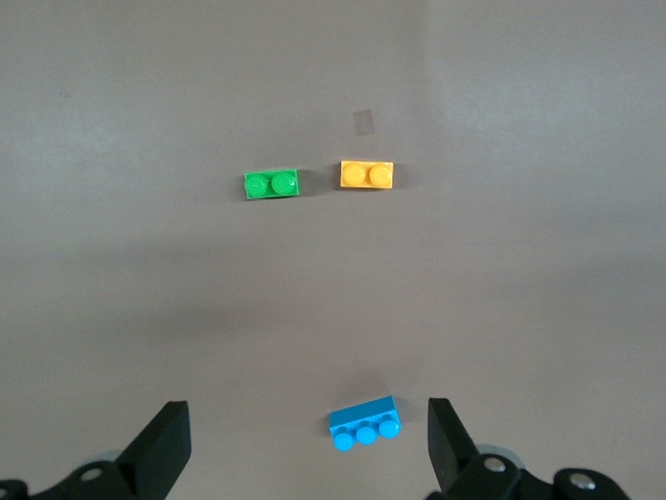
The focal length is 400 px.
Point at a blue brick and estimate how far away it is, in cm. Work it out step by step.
Position in the image: (361, 422)
Endpoints: (330, 434), (397, 415)
Apparent span = sqrt((397 - 330)^2 + (434 - 415)^2) = 70 px
Real span: about 9.4 cm
Distance = focal length * real span / apparent span = 400 * 9.4 / 70 = 53.7 cm
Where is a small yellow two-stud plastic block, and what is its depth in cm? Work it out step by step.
Position in the image: (359, 174)
Endpoints: (342, 173), (392, 176)
Apparent span = sqrt((392 - 342)^2 + (176 - 173)^2) = 50 px
Real span: about 6.0 cm
Distance = focal length * real span / apparent span = 400 * 6.0 / 50 = 48.0 cm
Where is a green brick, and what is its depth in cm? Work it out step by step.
Position in the image: (272, 182)
Endpoints: (244, 186), (297, 182)
Apparent span = sqrt((297 - 244)^2 + (186 - 182)^2) = 53 px
Real span: about 6.3 cm
Distance = focal length * real span / apparent span = 400 * 6.3 / 53 = 47.5 cm
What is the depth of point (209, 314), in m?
0.550
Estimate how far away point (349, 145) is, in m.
0.512
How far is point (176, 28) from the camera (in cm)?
48.4
